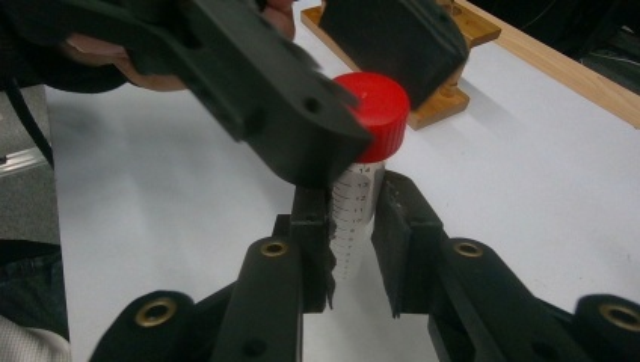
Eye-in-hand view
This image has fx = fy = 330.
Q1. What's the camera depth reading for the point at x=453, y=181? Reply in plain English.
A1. About 27.8 cm.

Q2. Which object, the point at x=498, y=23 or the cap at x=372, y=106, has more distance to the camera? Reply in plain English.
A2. That's the point at x=498, y=23.

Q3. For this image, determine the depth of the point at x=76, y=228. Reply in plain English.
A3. About 24.4 cm from the camera.

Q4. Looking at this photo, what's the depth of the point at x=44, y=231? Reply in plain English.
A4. Roughly 97.1 cm from the viewpoint.

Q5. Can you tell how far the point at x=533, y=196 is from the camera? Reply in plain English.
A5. Somewhere near 27.0 cm.

